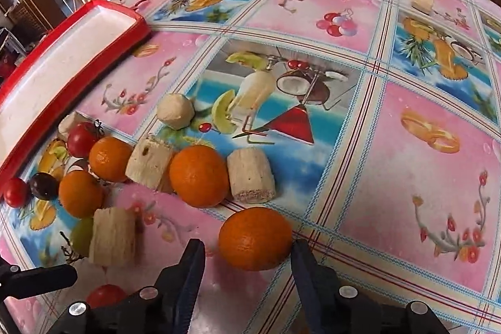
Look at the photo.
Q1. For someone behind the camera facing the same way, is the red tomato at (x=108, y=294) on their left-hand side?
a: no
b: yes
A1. b: yes

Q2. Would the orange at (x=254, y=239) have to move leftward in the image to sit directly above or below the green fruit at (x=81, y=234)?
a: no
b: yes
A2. b: yes

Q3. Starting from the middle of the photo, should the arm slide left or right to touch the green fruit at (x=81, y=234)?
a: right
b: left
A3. b: left

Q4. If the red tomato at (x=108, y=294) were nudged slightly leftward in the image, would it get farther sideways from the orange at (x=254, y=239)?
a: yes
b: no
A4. a: yes

